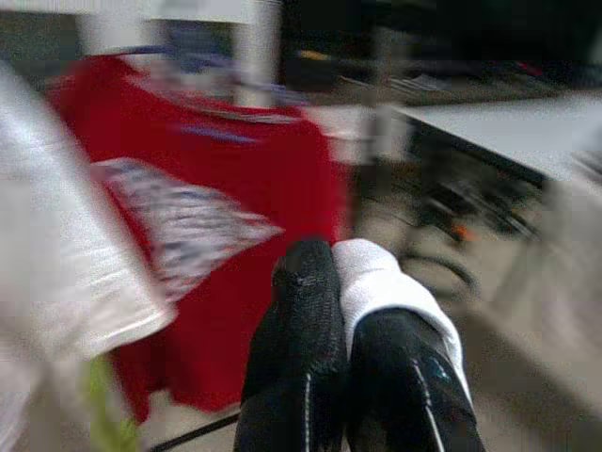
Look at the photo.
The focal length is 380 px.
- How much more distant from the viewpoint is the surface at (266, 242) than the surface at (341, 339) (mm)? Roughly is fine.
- 411 mm
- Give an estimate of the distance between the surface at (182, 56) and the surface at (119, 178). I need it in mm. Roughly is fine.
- 615 mm
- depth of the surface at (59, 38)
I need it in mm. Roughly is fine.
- 841 mm
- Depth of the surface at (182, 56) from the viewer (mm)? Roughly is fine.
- 946 mm
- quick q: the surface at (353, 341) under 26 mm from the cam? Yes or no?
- No
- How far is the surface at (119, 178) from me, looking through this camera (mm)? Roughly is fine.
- 458 mm
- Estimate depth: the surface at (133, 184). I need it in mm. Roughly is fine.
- 460 mm
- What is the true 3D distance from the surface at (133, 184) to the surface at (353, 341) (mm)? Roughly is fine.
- 456 mm
